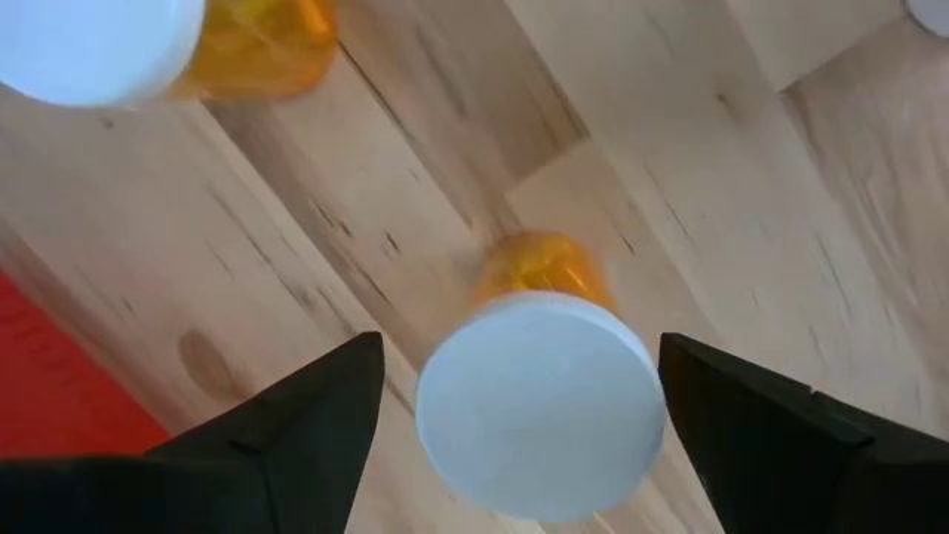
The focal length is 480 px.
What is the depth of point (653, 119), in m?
0.13
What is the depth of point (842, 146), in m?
0.12
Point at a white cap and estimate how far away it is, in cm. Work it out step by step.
Pixel: (540, 401)
Opposite edges: (414, 407), (665, 407)
Apparent span = 665 − 414 = 251 px
Actual span ≈ 4.3 cm
Depth = focal length × actual span / apparent span = 480 × 4.3 / 251 = 8.2 cm
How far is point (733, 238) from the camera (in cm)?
13.4
